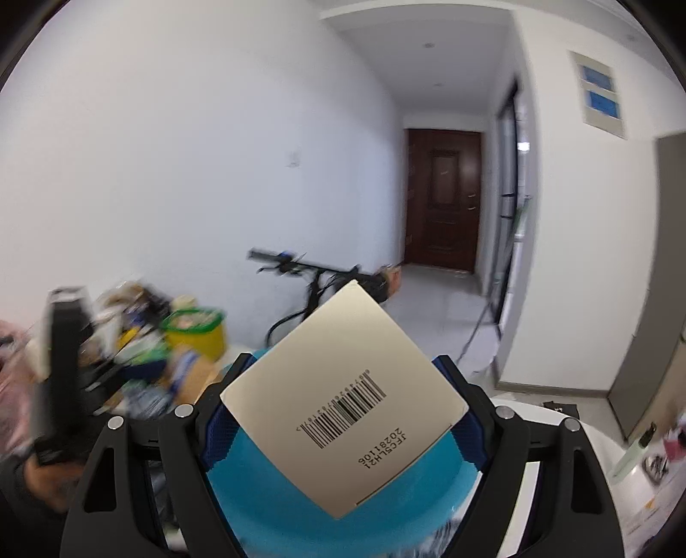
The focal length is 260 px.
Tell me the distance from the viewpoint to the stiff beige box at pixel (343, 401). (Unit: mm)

~74 mm

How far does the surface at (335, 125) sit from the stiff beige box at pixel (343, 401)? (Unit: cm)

~189.7 cm

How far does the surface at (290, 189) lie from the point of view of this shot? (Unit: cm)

~128.5 cm

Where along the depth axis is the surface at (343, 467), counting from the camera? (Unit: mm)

~67 mm

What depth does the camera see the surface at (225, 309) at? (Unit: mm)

~1011 mm

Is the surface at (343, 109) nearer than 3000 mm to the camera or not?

yes

